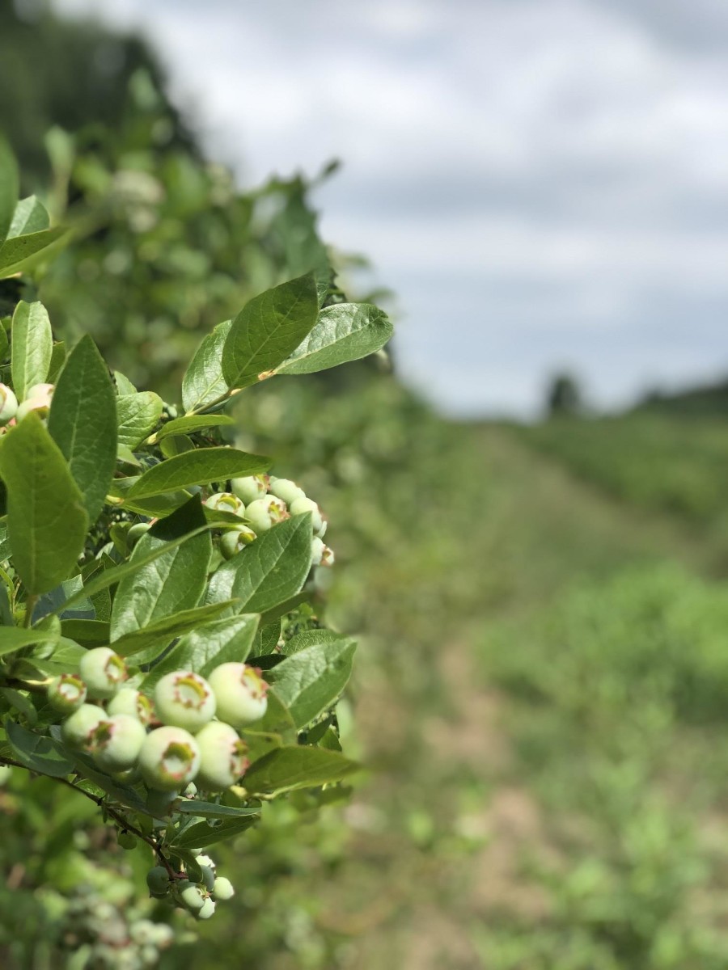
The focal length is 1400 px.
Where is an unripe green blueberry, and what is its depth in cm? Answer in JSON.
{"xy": [220, 756], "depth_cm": 23.7}
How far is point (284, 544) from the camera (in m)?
0.278
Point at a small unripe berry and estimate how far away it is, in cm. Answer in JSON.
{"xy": [169, 758], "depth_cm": 23.3}
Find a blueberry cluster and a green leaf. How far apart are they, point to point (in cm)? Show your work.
Blueberry cluster: pixel (161, 723), depth ≈ 24.4 cm
Green leaf: pixel (86, 423), depth ≈ 24.7 cm
Gap in the image plane ≈ 5.4 cm
Depth gap = 24.7 − 24.4 = 0.3 cm
Total distance = √(gap in the image plane² + depth gap²) = √(5.4² + 0.3²) = 5.4 cm
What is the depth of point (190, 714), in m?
0.237
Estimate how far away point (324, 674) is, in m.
0.269
